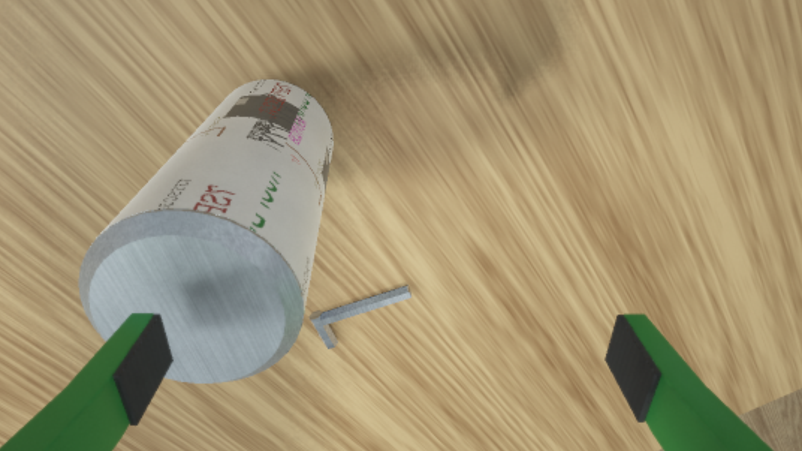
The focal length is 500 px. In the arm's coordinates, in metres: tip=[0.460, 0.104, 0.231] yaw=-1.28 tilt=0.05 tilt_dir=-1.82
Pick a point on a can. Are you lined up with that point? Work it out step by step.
Can: at (222, 237)
Where the gripper would land: (379, 131)
Error right in the picture ≈ -0.038 m
Error up in the picture ≈ 0.020 m, ignoring height (the point only appears below the landing spot because of the viewpoint)
Picture right, in the arm's axes = (cos(yaw), sin(yaw)) = (cos(-1.28), sin(-1.28)) = (0.287, -0.958)
Picture up, in the arm's axes = (-sin(yaw), cos(yaw)) = (0.958, 0.287)
Move = error right * picture right + error up * picture up = -0.038 * (0.287, -0.958) + 0.020 * (0.958, 0.287) = (0.008, 0.042) m
New position = tip + move = (0.460, 0.104) + (0.008, 0.042) = (0.468, 0.146) m
Length of the move = sqrt(0.008^2 + 0.042^2) = 0.043 m
Lined up (within 0.02 m)? 0.043 >= 0.02, so no
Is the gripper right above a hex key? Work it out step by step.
Hex key: at (353, 310)
Where the gripper would land: (379, 131)
Error right in the picture ≈ -0.016 m
Error up in the picture ≈ -0.101 m
Picture right, in the arm's axes = (cos(yaw), sin(yaw)) = (cos(-1.28), sin(-1.28)) = (0.287, -0.958)
Picture up, in the arm's axes = (-sin(yaw), cos(yaw)) = (0.958, 0.287)
Move = error right * picture right + error up * picture up = -0.016 * (0.287, -0.958) + (-0.101) * (0.958, 0.287) = (-0.101, -0.014) m
New position = tip + move = (0.460, 0.104) + (-0.101, -0.014) = (0.359, 0.090) m
Length of the move = sqrt((-0.101)^2 + (-0.014)^2) = 0.102 m
Lined up (within 0.02 m)? 0.102 >= 0.02, so no
